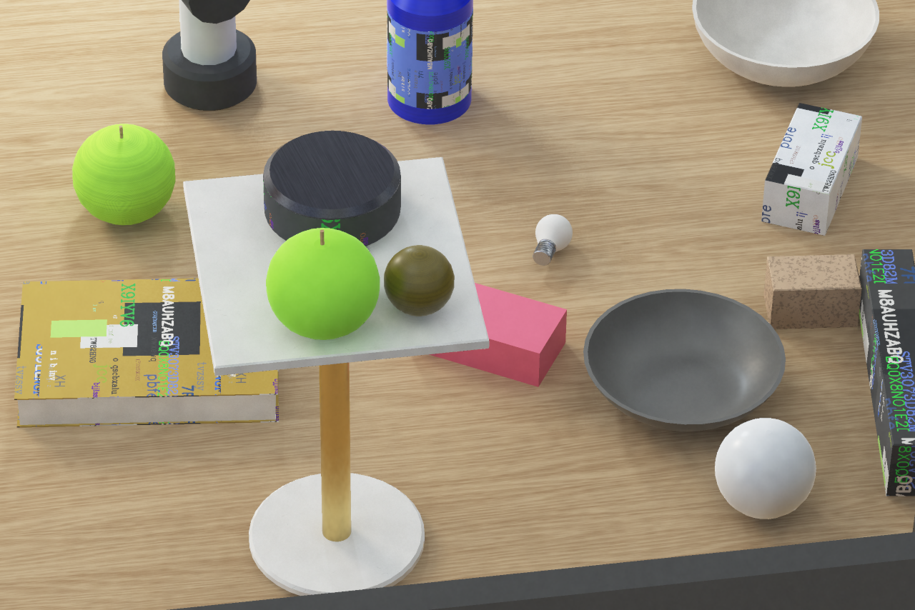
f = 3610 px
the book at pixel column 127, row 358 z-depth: 8.1 ft
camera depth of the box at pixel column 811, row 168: 8.6 ft
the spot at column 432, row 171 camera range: 7.5 ft
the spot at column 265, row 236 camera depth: 7.3 ft
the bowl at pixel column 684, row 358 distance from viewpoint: 8.2 ft
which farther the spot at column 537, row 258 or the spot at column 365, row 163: The spot at column 537, row 258
